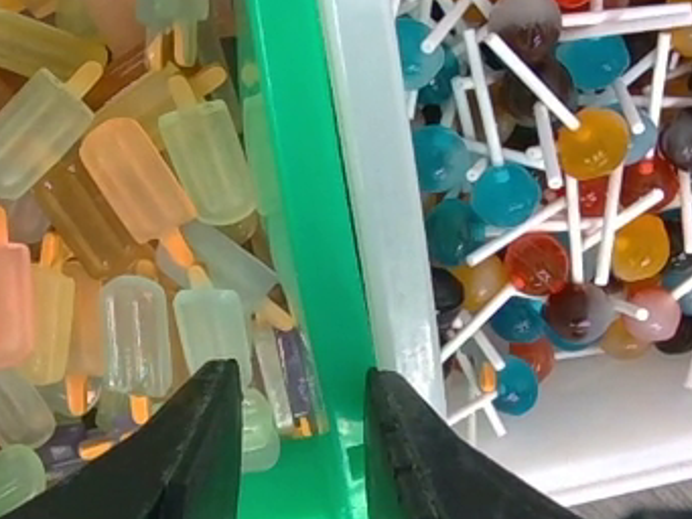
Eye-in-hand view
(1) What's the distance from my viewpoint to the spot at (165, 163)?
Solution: 18 centimetres
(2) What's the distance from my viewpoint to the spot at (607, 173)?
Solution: 18 centimetres
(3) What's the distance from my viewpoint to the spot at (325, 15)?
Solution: 13 centimetres
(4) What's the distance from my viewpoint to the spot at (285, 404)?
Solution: 21 centimetres
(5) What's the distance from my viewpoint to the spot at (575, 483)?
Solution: 21 centimetres
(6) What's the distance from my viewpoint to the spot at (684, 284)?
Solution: 21 centimetres
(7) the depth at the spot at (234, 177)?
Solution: 19 centimetres
